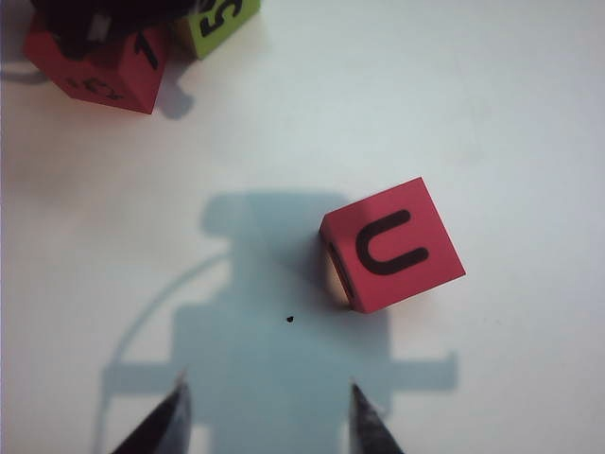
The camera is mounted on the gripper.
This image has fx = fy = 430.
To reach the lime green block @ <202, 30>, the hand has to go left.
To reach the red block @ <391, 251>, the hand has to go right.
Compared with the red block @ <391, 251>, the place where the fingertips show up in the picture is lower.
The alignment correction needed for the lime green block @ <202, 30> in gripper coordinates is 5.4 cm left and 4.9 cm up.
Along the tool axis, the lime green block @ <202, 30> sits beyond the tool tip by 19.8 cm.
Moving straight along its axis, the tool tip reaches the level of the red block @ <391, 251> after 10.1 cm.
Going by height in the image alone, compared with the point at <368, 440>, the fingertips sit higher.
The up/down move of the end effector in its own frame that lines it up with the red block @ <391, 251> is 3.1 cm down.
